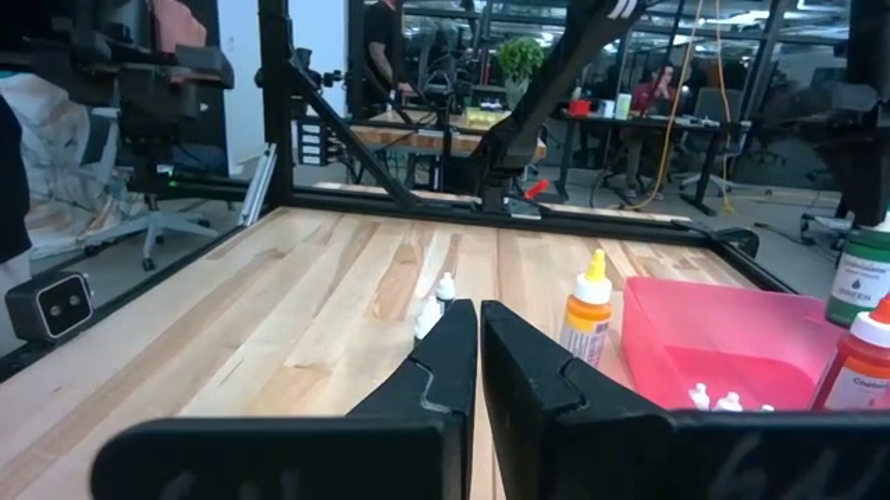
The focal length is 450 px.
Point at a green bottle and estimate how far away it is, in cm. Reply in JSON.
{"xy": [867, 284], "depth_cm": 34.3}
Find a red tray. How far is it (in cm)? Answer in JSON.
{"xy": [723, 334], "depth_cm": 44.1}
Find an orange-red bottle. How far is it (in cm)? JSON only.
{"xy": [867, 364], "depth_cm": 31.4}
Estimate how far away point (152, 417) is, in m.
0.310
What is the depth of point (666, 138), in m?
3.933
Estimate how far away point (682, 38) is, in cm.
378.4
